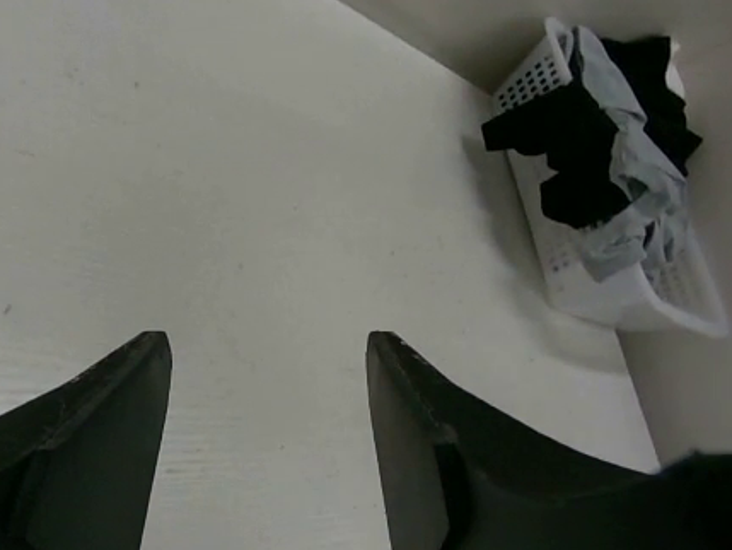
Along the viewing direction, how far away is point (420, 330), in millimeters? 523mm
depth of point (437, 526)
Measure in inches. 3.3in
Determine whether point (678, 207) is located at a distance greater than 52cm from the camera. yes
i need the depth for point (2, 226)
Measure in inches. 11.7in
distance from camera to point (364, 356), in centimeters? 46.0cm
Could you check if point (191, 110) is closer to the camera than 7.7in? no
